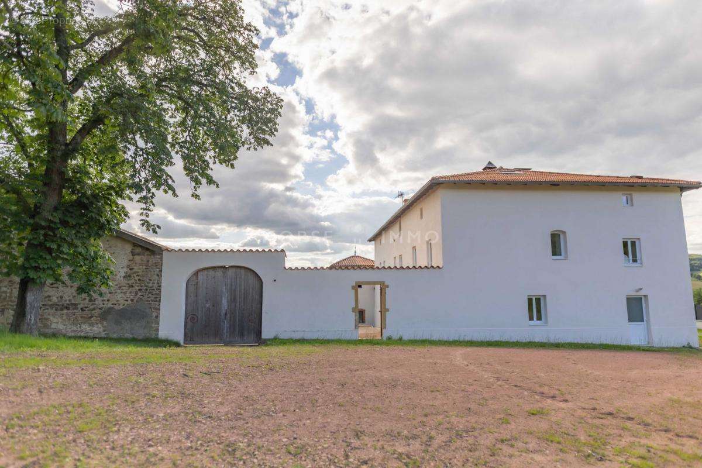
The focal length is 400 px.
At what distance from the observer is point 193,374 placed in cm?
656

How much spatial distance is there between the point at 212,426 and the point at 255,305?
28.7ft

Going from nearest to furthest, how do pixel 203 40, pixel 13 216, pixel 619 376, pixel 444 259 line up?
1. pixel 619 376
2. pixel 13 216
3. pixel 203 40
4. pixel 444 259

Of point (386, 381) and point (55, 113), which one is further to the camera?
point (55, 113)

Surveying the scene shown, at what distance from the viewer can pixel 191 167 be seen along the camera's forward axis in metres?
11.2

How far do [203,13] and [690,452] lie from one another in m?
13.4

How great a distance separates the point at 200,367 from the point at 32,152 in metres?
7.89

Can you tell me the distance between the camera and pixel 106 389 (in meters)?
5.32

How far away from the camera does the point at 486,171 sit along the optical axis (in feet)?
58.0

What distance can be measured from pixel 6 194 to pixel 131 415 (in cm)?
869

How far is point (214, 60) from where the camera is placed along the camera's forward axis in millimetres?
11820

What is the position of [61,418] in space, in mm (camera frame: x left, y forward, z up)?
(3017, 4148, -1921)

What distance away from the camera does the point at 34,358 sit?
276 inches

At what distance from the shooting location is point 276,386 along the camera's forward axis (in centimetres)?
598

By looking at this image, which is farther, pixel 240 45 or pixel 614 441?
pixel 240 45

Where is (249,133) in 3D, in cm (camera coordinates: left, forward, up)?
(310, 1216, 306)

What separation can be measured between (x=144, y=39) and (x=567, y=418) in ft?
36.7

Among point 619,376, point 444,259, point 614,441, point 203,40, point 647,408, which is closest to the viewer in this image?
point 614,441

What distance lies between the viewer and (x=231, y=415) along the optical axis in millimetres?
4641

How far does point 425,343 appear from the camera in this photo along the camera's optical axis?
12547mm

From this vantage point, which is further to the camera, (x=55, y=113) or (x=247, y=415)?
(x=55, y=113)

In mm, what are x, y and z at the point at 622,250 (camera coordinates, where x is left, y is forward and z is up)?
(-10343, 15172, -612)

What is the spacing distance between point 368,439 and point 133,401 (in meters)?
2.96
